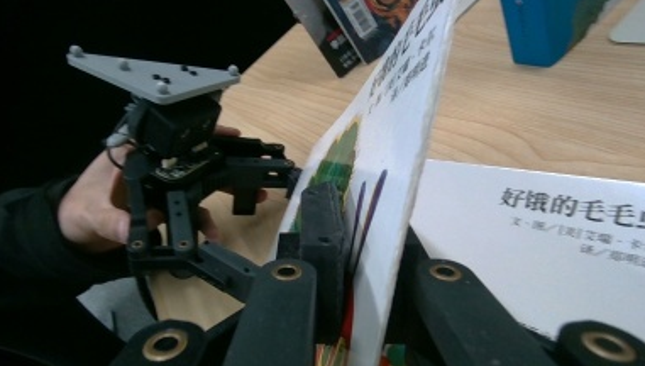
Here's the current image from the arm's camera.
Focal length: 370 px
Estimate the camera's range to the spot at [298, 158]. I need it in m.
0.329 m
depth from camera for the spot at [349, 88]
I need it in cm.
35.8 cm
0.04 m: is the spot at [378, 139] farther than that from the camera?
Yes
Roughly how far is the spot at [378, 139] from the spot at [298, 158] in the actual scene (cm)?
23.3 cm
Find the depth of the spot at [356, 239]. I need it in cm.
9.0 cm
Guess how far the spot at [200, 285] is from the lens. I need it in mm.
292 mm
